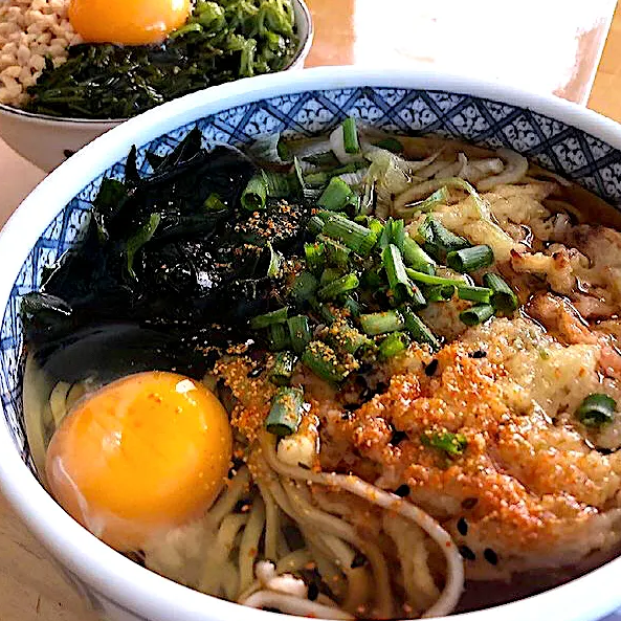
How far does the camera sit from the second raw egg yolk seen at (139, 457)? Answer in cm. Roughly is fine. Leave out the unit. 32
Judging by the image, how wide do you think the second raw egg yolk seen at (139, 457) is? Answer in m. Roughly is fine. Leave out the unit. 0.04
